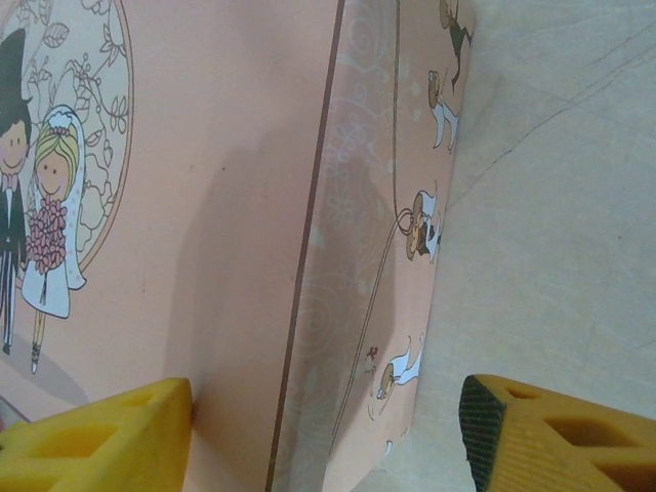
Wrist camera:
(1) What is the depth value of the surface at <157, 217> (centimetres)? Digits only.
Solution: 10.3
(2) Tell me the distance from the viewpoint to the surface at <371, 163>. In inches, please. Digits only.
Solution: 3.6
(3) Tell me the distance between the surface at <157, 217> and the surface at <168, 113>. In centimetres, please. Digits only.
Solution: 2.7
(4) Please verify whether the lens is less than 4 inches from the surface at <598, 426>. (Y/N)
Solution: Y.
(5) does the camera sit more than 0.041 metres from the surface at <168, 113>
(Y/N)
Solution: Y.
